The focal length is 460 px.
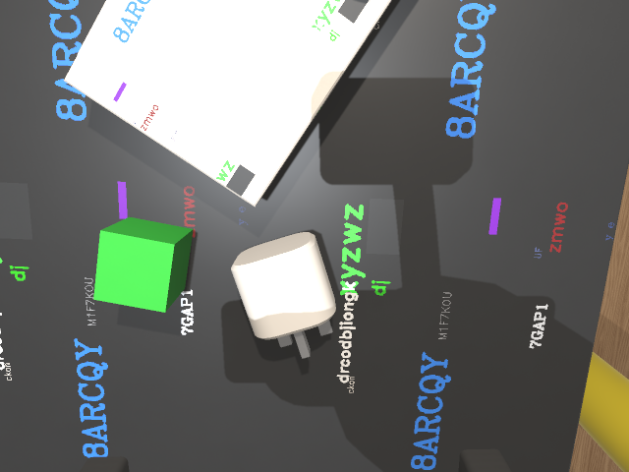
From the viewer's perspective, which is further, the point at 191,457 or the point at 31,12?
the point at 191,457

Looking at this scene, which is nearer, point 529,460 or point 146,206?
point 146,206

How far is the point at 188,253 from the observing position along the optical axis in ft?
0.771

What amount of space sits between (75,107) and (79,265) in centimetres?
8.0

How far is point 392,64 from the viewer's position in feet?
0.718

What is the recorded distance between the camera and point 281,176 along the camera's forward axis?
23.0 cm

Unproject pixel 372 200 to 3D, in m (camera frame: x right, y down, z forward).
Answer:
(0.030, -0.018, 0.233)

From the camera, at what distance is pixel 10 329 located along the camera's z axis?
0.248m

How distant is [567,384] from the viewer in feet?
0.842

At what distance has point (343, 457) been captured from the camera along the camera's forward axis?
266mm

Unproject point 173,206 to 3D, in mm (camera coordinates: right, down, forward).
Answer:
(-72, -15, 234)

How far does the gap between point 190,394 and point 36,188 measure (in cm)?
13.6

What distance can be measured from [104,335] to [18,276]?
5.4 cm

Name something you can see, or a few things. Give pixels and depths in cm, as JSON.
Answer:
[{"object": "charger", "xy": [285, 289], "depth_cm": 20.3}, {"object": "block", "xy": [142, 264], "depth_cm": 20.6}]

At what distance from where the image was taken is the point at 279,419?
0.261 meters

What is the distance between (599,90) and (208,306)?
0.733 feet

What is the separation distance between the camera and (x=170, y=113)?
19.6 centimetres
